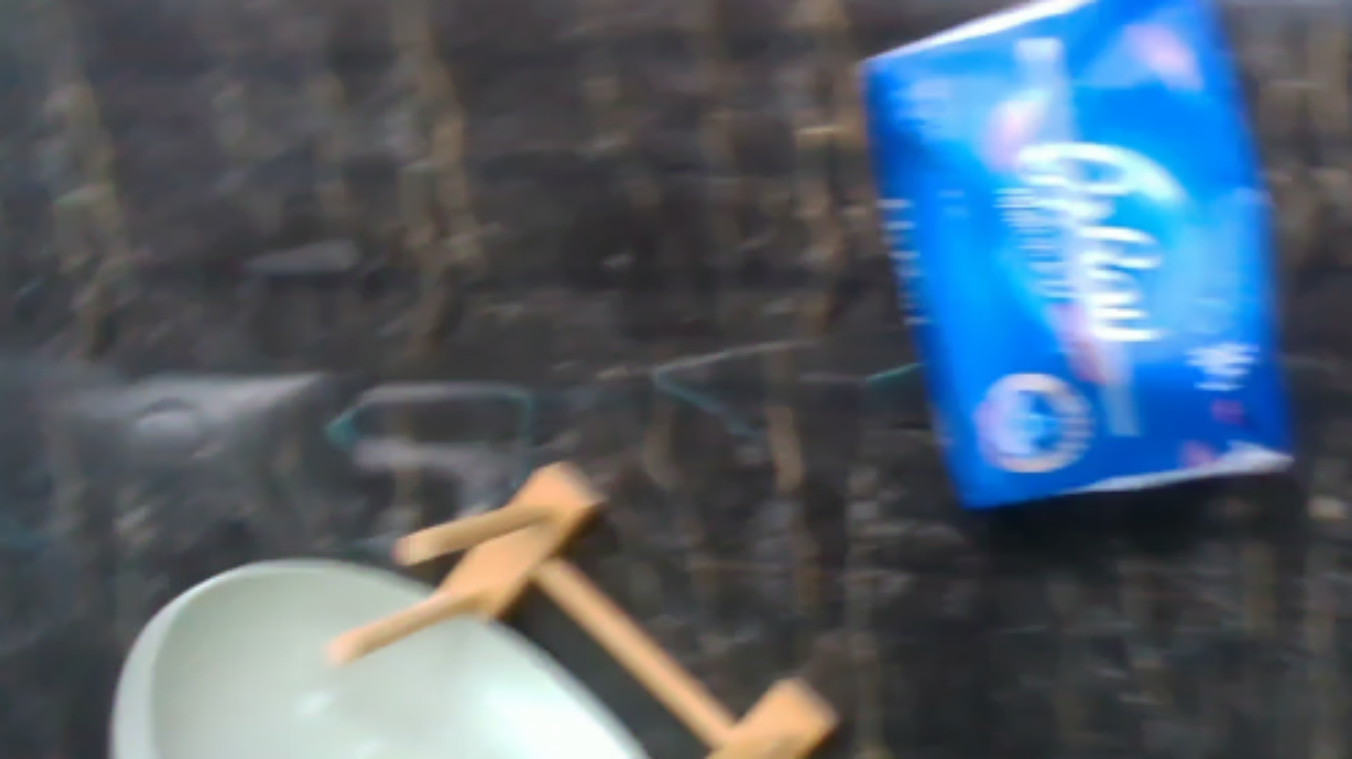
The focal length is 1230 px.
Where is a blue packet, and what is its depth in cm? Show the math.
Pixel: (1058, 135)
Edges: (899, 280), (1269, 212)
Apparent size = √((1269 - 899)² + (280 - 212)²) = 376 px
Actual size ≈ 10.8 cm
Distance from the camera = focal length · actual size / apparent size = 1230 · 10.8 / 376 = 35.3 cm
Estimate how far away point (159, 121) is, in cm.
47.4
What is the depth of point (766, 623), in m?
0.44
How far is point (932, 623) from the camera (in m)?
0.43
